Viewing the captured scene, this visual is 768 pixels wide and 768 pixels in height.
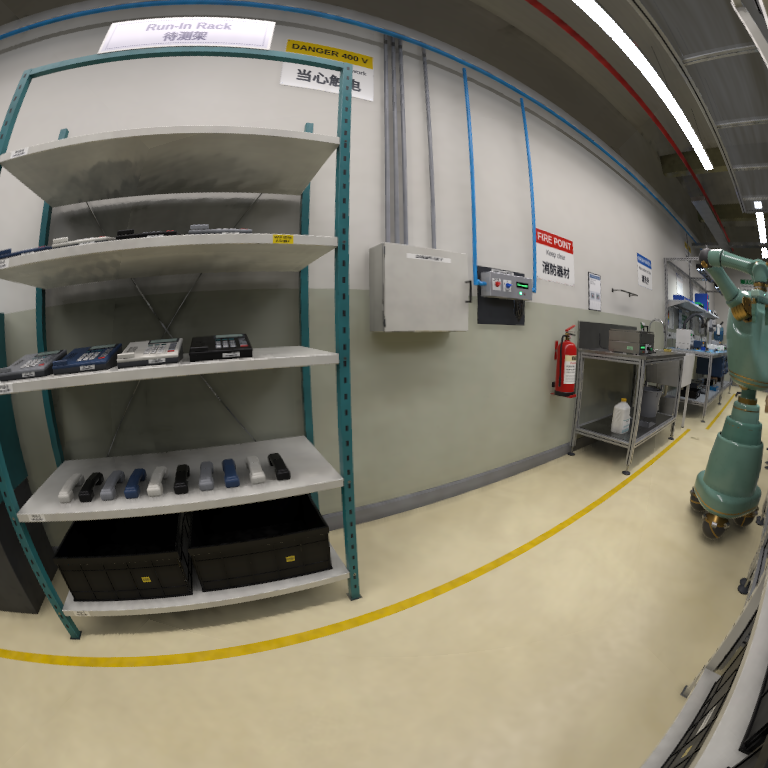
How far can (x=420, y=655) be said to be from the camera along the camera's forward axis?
0.898m

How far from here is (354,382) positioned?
163.5 cm

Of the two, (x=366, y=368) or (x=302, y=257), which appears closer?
(x=302, y=257)

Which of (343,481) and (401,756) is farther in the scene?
(343,481)

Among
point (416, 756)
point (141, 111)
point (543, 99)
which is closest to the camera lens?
point (416, 756)

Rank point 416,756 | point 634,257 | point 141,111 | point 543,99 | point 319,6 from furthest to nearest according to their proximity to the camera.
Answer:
point 634,257
point 543,99
point 319,6
point 141,111
point 416,756

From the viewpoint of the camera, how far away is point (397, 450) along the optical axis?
71.07 inches

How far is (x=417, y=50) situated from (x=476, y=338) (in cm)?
192.0

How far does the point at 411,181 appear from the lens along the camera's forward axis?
1604 mm

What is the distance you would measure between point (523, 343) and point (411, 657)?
1.893 metres

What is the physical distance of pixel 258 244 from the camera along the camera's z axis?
0.868 metres

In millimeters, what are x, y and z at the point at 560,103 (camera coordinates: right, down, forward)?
(1578, -2507, 2107)

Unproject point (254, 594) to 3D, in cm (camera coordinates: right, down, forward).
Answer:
(-44.9, 73.0, 99.6)

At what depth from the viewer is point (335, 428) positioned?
5.329ft

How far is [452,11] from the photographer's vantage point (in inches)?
59.05

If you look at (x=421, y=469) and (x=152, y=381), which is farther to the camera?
(x=421, y=469)

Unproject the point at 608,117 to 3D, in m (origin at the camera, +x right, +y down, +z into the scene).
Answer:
(2.542, -3.018, 2.525)

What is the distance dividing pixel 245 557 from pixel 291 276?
1.132 m

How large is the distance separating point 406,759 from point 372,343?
5.321 feet

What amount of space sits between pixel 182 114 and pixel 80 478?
5.069 feet

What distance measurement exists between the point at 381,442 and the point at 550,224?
1939 millimetres

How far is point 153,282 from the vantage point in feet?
3.777

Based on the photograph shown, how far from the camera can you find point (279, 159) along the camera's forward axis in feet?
3.187
